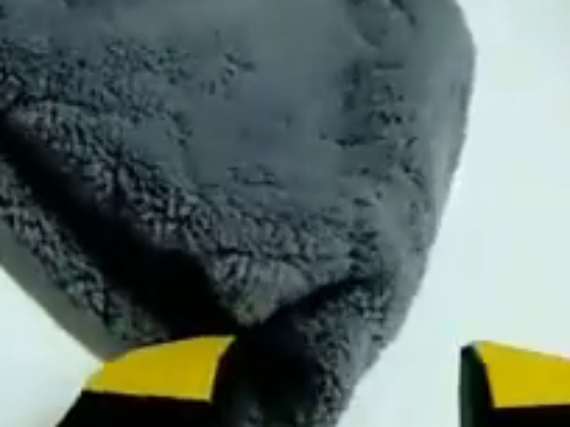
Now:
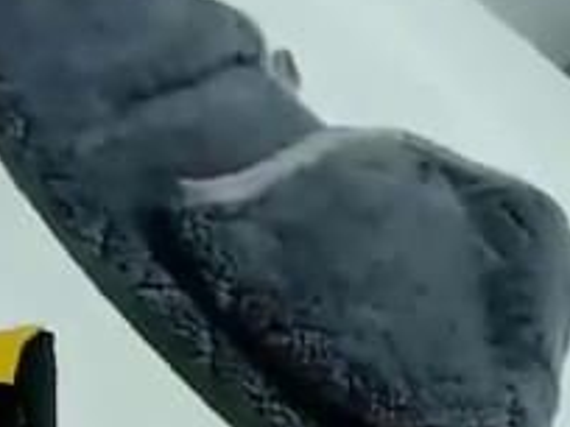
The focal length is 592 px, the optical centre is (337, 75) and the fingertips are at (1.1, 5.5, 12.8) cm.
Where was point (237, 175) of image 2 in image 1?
out of view
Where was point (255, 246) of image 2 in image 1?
[21, 2]
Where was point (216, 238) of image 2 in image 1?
out of view
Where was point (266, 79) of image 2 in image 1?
out of view
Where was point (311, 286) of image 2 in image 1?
[77, 46]
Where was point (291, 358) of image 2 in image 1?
[40, 143]
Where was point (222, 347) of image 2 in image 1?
out of view
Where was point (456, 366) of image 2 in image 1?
[277, 168]
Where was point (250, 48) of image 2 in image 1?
out of view
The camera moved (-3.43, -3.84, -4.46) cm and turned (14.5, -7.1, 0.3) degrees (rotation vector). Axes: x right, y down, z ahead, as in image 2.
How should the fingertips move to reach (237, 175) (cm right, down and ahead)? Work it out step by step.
Same point in image 1: out of view, so can't triangulate
Depth by eye ≈ 19.9 cm
Right of the camera ≈ -3.5 cm
Down from the camera ≈ 3.5 cm
From the fingertips = (right, down, depth) - fingertips = (-3.5, 3.5, 19.9) - (1.1, 5.5, 12.8) = (-4.6, -2.0, 7.1) cm
Between the fingers? no
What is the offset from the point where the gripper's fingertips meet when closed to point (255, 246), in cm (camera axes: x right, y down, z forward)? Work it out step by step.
Same point in image 1: (21, 2)
Lens distortion: too large to triangulate
Depth by eye ≈ 18.0 cm
Right of the camera ≈ -2.6 cm
Down from the camera ≈ 5.4 cm
From the fingertips = (right, down, depth) - fingertips = (-2.6, 5.4, 18.0) - (1.1, 5.5, 12.8) = (-3.7, -0.1, 5.2) cm
Between the fingers? no
